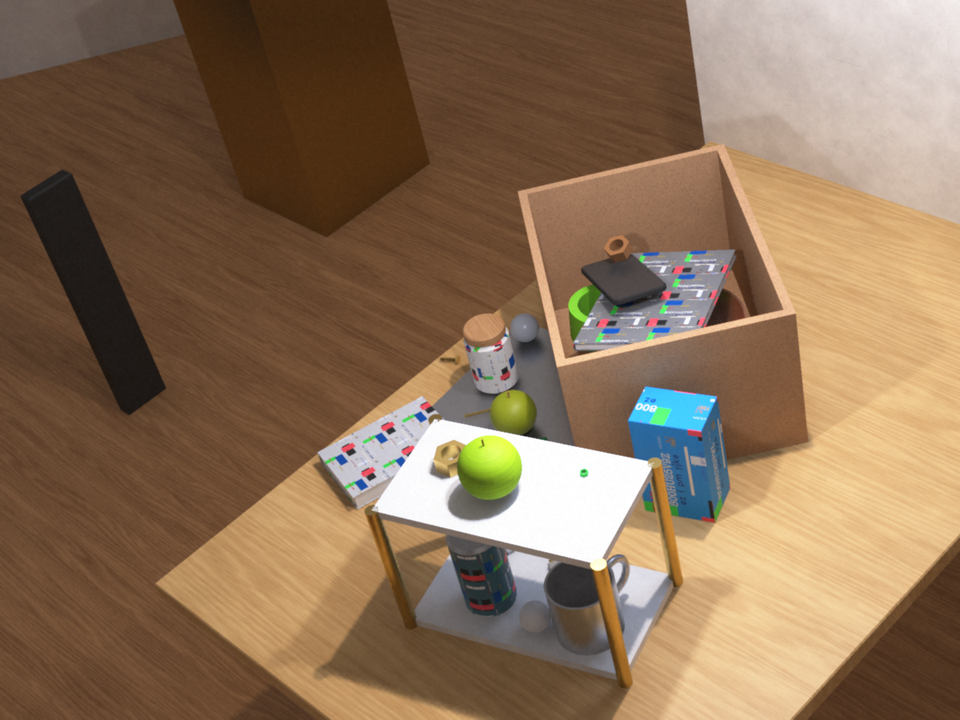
Prompt: What's nearer the camera in this picture, the spot at (713, 317) or the can at (482, 576)?
A: the can at (482, 576)
B: the spot at (713, 317)
Response: A

Prompt: camera to the phone at (623, 279) distance pls
A: 3.84 meters
B: 2.15 meters
Response: B

Prompt: Quick one: depth of the spot at (722, 266)?
A: 3.45 meters
B: 2.16 meters
Response: B

Prompt: what is distance of the spot at (372, 458) to the camera
A: 9.40 meters
B: 19.40 meters
C: 2.21 meters
D: 4.55 meters
Response: C

Prompt: How far is the spot at (350, 488) from where the picture was taken?
A: 1.34 meters
B: 2.17 meters
Response: B

